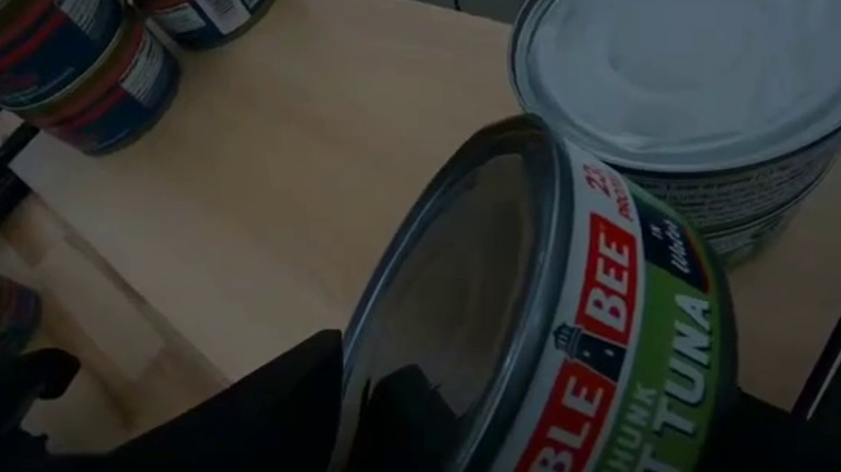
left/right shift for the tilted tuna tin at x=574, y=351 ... 0.9 cm right.
